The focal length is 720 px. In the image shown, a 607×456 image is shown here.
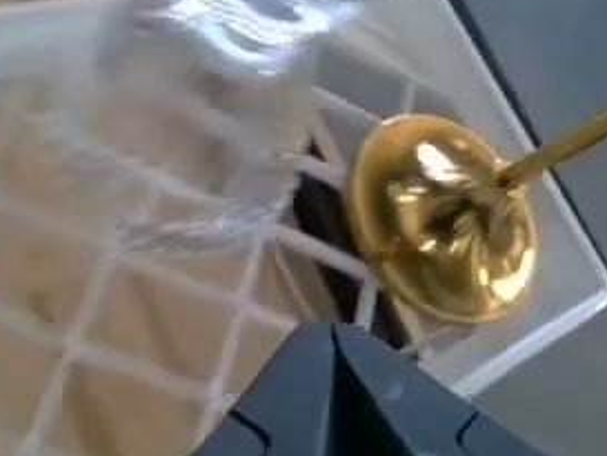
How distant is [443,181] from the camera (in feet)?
0.682

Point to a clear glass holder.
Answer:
[259, 25]

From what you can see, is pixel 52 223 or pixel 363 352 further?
pixel 52 223

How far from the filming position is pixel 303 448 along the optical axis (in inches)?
2.66

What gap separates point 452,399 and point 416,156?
0.454 ft

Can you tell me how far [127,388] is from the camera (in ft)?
0.997

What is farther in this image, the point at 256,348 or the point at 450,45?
the point at 256,348

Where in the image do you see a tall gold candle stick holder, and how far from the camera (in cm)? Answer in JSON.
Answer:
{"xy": [441, 223], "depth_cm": 20.4}

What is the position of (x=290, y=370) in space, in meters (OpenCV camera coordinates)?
(-0.002, 0.017, 0.086)

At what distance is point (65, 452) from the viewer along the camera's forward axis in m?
0.283

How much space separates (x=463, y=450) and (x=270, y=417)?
19 mm

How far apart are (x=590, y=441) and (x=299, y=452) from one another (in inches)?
64.17

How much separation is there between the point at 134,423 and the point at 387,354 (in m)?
0.232

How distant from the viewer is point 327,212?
1.221ft

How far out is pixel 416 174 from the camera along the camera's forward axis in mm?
208

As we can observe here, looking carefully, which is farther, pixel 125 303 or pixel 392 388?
pixel 125 303

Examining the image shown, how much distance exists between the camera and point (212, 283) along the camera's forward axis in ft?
1.116

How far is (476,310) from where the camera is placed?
203 millimetres

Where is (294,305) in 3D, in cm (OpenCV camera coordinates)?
(-0.5, 3.8, 35.6)
